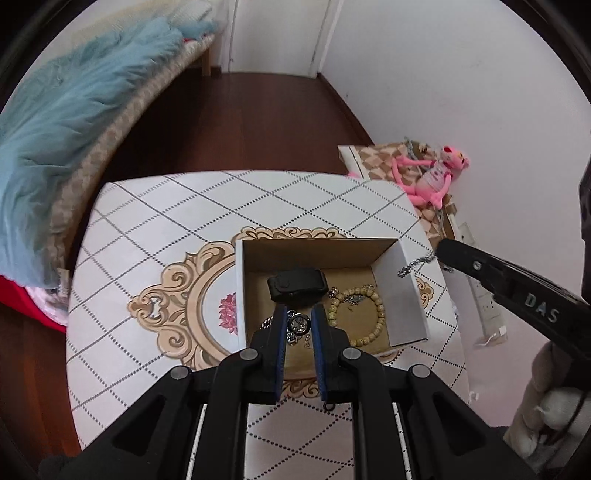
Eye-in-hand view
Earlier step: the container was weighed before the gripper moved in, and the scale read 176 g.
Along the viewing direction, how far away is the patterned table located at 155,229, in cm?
26.6 cm
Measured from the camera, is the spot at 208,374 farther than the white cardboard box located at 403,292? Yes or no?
no
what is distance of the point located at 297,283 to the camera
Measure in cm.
21.4 cm
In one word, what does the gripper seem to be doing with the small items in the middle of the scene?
Sorting
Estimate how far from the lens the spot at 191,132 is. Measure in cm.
105.2 cm
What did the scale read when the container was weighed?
176 g
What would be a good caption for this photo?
A black gripper reaches toward an open box of jewelry on a patterned table in a bedroom.
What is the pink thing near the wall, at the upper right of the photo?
It is a pink plush toy with long, thin limbs.
